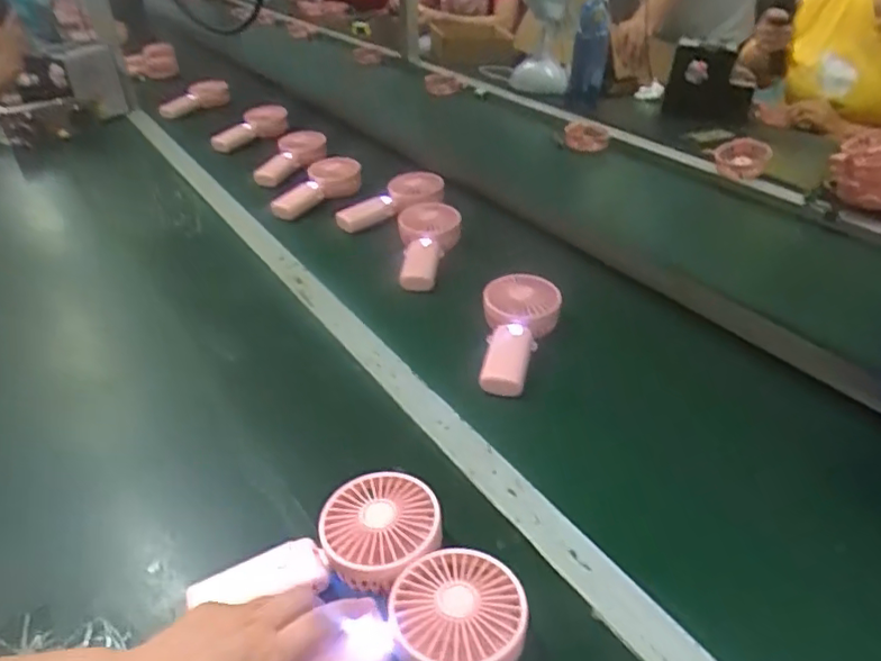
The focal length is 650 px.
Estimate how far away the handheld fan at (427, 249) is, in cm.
89.3
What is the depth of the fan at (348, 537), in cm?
47.0
